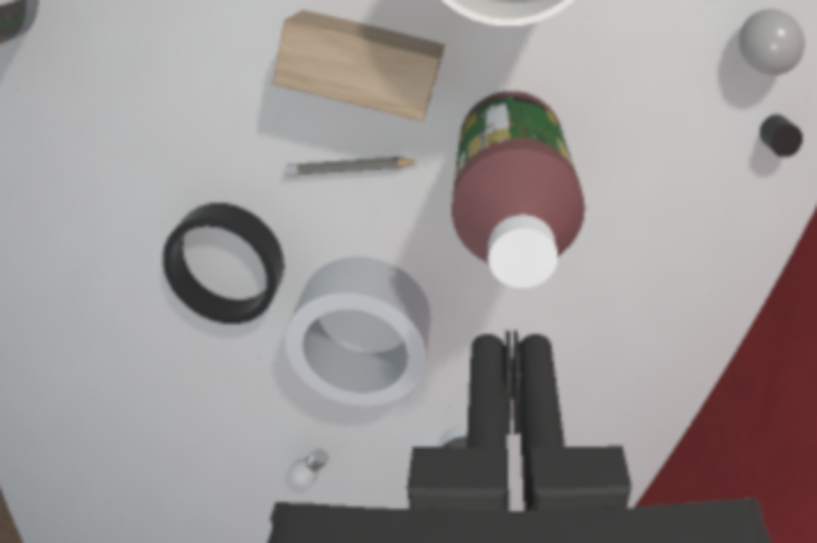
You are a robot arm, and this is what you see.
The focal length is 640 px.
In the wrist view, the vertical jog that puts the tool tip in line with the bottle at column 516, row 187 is 5 mm up.
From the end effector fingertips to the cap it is 296 mm.
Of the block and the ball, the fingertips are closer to the block.
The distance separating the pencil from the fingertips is 265 mm.
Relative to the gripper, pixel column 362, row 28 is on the left.
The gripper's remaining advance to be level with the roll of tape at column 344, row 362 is 242 mm.
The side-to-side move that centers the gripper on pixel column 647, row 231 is 105 mm to the right.
